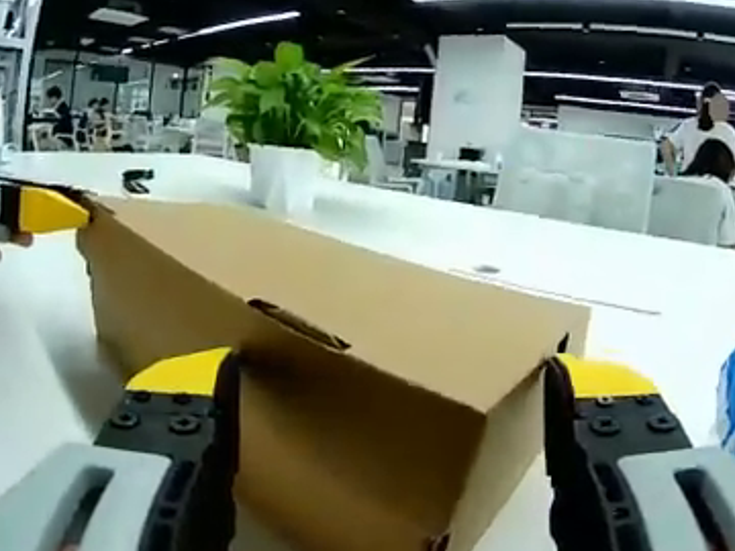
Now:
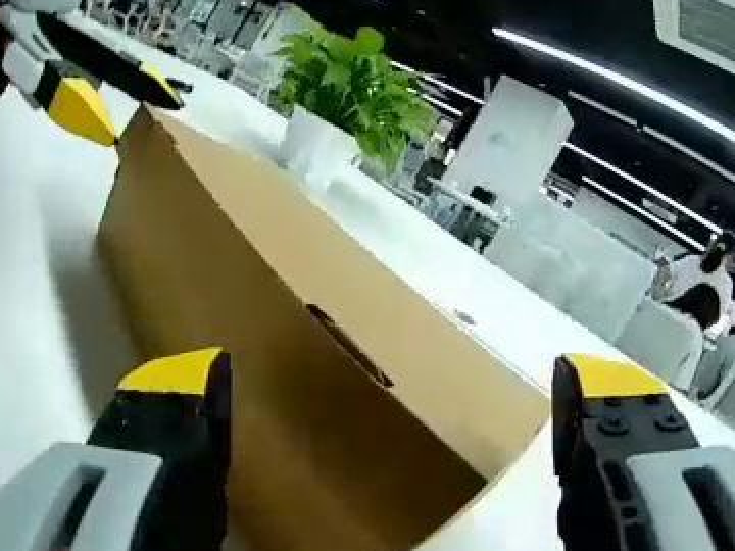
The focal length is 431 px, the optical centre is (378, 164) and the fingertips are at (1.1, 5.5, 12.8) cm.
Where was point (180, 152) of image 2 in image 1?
[129, 226]
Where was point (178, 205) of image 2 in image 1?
[154, 279]
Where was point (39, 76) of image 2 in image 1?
out of view
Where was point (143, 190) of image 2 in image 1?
[116, 276]
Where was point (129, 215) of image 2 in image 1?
[116, 306]
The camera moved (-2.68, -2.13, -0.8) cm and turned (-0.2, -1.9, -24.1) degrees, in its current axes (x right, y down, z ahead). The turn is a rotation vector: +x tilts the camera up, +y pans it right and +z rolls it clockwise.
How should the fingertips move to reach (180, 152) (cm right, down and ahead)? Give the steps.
In image 1: (129, 226)
Lens distortion: too large to triangulate
Depth by eye ≈ 22.2 cm
Right of the camera ≈ -11.0 cm
Down from the camera ≈ -0.7 cm
From the fingertips = (right, down, depth) − fingertips = (-11.0, -0.7, 22.2) − (1.1, 5.5, 12.8) = (-12.1, -6.2, 9.4) cm
Would the fingertips close on that exact spot? no
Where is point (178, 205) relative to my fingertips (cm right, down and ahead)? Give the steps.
In image 1: (154, 279)
Lens distortion: too large to triangulate
Depth by eye ≈ 20.7 cm
Right of the camera ≈ -10.4 cm
Down from the camera ≈ 2.1 cm
From the fingertips = (right, down, depth) − fingertips = (-10.4, 2.1, 20.7) − (1.1, 5.5, 12.8) = (-11.5, -3.4, 7.9) cm
Would the fingertips close on that exact spot? no
